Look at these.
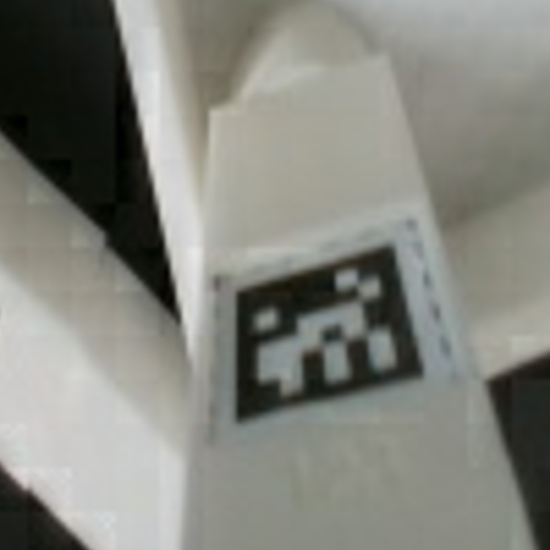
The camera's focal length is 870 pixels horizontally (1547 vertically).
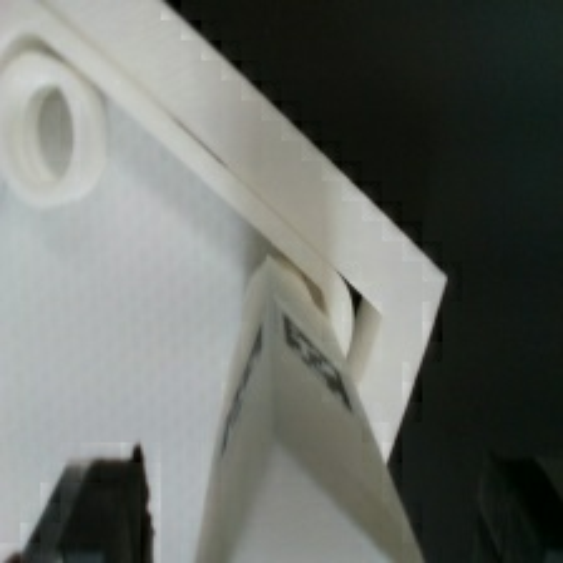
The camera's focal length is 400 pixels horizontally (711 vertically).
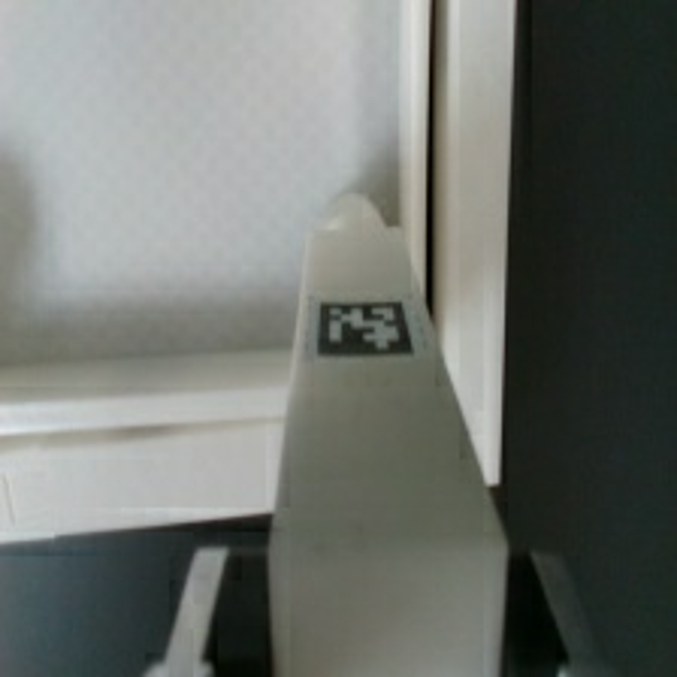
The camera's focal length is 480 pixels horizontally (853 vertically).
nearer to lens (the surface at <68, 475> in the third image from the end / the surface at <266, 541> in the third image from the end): The surface at <266, 541> in the third image from the end
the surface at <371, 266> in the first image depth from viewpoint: 0.11 m
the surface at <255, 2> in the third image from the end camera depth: 0.17 m
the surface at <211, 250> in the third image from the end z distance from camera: 0.12 m
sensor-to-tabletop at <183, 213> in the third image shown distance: 0.19 m
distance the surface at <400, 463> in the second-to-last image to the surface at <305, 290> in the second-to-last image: 0.08 m
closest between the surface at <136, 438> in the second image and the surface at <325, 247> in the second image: The surface at <325, 247> in the second image
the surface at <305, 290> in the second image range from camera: 0.16 m
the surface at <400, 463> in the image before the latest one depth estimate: 0.20 m
